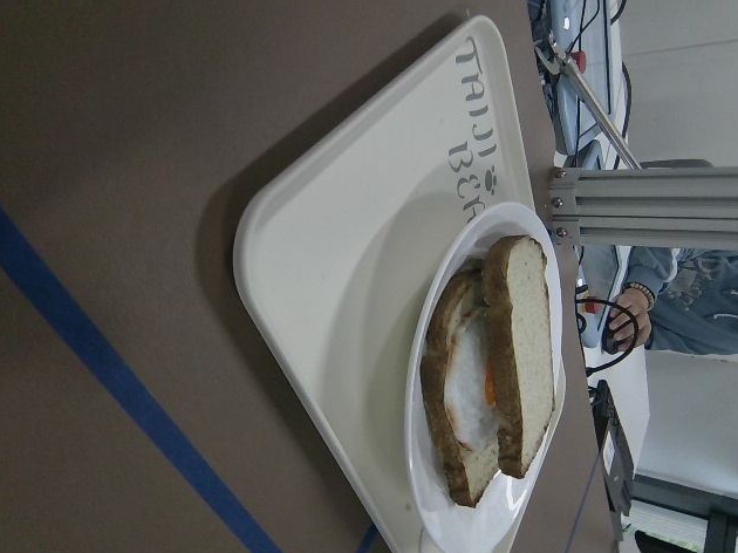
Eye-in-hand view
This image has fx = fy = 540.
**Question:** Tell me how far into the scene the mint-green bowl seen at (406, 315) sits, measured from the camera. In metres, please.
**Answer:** not in this picture

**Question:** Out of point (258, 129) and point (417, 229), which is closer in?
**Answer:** point (258, 129)

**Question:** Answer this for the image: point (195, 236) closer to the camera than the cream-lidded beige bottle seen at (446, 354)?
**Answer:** no cream-lidded beige bottle visible

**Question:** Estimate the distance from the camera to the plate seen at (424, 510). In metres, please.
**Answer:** 0.294

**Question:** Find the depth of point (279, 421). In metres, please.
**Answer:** 0.235

